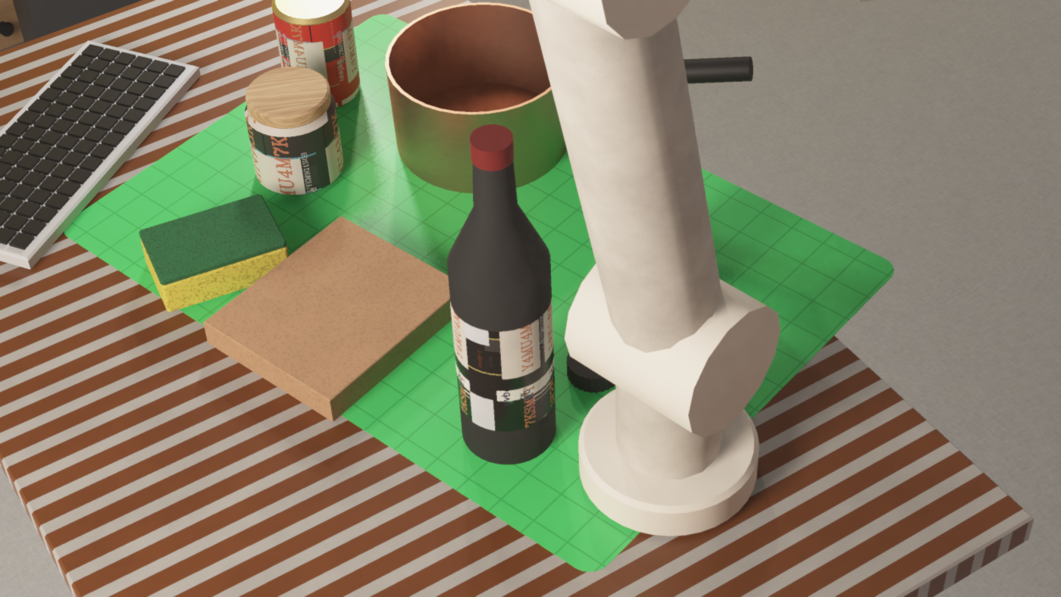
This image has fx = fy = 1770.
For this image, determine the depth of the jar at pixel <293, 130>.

about 1.58 m

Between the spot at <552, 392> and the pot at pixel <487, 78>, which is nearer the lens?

the spot at <552, 392>

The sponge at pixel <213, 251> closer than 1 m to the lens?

no

